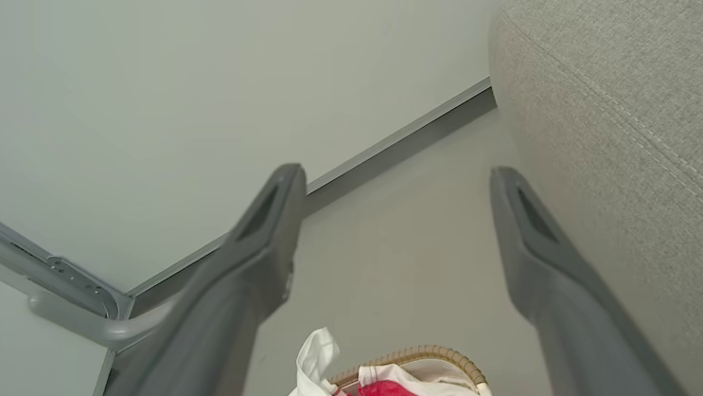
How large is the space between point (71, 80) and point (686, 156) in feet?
2.554

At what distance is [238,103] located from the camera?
753 mm

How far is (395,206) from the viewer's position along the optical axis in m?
0.814

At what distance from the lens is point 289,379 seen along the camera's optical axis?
72.6 centimetres

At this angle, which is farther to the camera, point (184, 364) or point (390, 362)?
point (390, 362)

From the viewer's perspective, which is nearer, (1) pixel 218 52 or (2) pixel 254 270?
(2) pixel 254 270

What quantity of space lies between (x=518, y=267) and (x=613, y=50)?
0.827ft

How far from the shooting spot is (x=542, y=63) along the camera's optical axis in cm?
33.3

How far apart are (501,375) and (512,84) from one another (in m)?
0.337

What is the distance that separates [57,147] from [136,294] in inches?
14.51

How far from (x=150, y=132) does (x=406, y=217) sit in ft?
1.453

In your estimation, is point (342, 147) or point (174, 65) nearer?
point (174, 65)

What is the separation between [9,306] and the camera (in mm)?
773

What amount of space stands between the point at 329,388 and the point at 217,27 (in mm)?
509

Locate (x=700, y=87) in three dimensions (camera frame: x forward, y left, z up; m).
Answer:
(0.219, -0.178, 0.055)

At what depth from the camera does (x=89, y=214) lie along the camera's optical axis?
2.838 ft

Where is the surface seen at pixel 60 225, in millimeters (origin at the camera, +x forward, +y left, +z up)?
(874, 527, -47)

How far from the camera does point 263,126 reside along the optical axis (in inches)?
30.92

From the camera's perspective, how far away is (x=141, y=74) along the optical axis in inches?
27.82

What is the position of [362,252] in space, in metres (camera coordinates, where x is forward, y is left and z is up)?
(0.794, -0.020, -0.090)

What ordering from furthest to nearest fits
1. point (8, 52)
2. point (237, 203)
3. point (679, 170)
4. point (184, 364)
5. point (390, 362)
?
point (237, 203)
point (8, 52)
point (390, 362)
point (679, 170)
point (184, 364)

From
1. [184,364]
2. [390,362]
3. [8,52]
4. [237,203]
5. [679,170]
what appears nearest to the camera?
[184,364]

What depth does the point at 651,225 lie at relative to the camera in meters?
0.241
